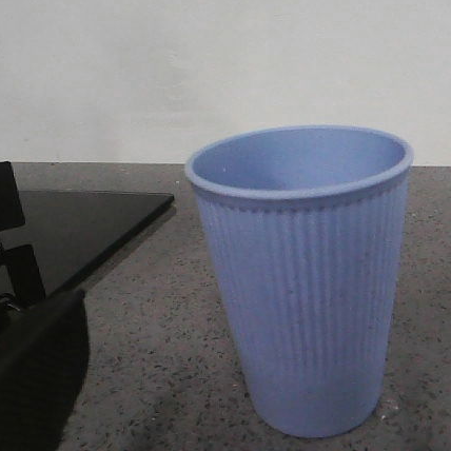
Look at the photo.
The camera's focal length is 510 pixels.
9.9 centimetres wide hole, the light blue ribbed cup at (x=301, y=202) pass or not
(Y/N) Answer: Y
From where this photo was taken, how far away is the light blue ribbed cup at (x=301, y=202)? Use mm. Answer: 154 millimetres or so.
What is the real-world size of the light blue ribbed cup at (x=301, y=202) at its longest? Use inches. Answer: I'd say 4.8 inches.
